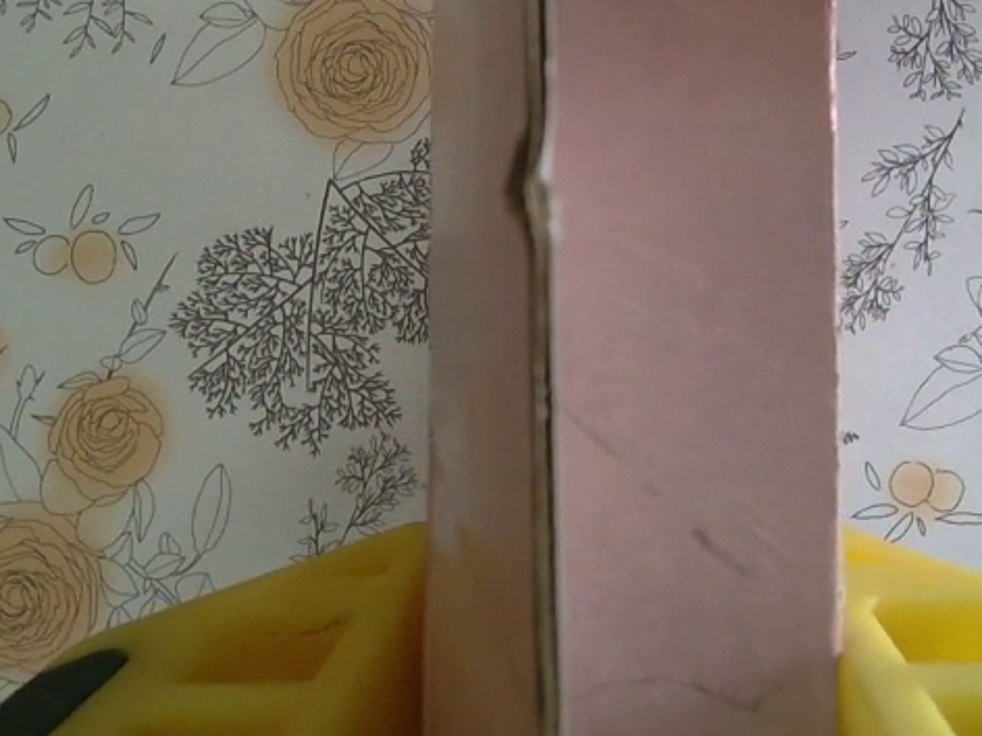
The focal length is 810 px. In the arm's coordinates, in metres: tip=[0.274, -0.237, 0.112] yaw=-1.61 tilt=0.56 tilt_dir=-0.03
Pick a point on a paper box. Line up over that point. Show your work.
Paper box: at (635, 456)
Spot straight below the gripper: (609, 557)
Error right in the picture ≈ 0.002 m
Error up in the picture ≈ 0.015 m
Picture right, in the arm's axes = (cos(yaw), sin(yaw)) = (cos(-1.61), sin(-1.61)) = (-0.039, -0.999)
Picture up, in the arm's axes = (-sin(yaw), cos(yaw)) = (0.999, -0.039)
Move = error right × picture right + error up × picture up = 0.002 × (-0.039, -0.999) + 0.015 × (0.999, -0.039) = (0.015, -0.003) m
Goal = tip + move = (0.274, -0.237) + (0.015, -0.003) = (0.289, -0.240) m
Length of the move = √(0.015² + (-0.003)²) = 0.015 m
Lined up already (within 0.02 m)? 0.015 < 0.02, so yes
